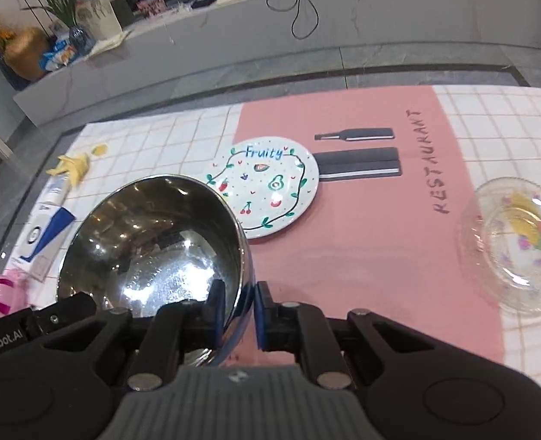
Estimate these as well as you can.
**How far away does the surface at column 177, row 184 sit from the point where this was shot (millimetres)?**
Depth: 173 millimetres.

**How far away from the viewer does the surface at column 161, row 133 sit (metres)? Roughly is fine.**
It's 0.50 metres away.

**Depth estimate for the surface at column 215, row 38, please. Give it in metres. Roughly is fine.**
Maybe 1.25 metres.

